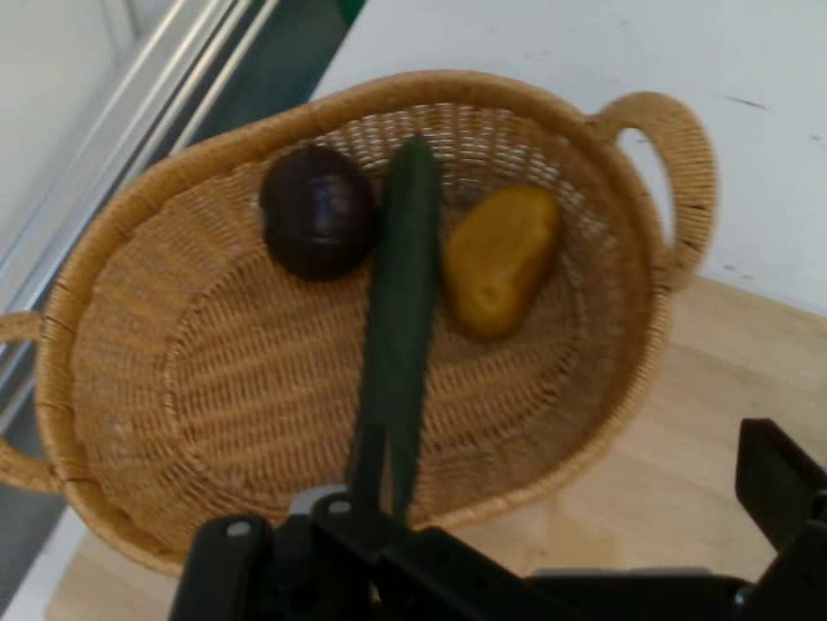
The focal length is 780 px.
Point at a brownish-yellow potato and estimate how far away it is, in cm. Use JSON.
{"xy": [498, 258], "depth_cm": 43.8}
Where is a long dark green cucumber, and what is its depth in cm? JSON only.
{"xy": [406, 261], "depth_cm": 44.8}
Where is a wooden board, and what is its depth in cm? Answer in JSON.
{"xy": [655, 505], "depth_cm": 43.4}
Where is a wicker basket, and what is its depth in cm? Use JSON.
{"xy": [199, 369], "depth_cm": 51.1}
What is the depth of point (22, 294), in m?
0.587
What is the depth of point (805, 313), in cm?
45.3
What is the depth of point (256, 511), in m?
0.467
